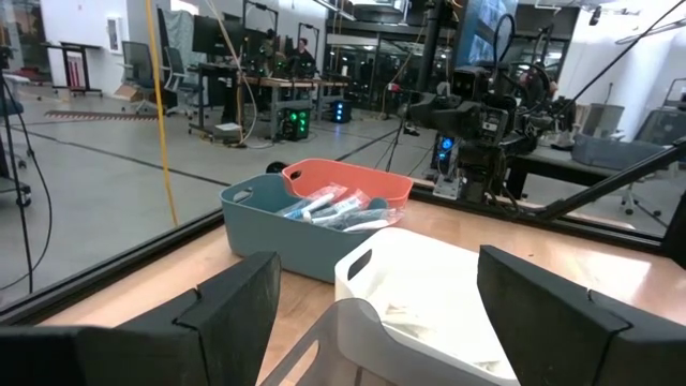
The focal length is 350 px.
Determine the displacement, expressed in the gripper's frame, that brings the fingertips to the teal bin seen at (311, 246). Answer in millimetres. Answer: left by 50, down by 130, forward by 253
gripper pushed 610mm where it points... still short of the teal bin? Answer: no
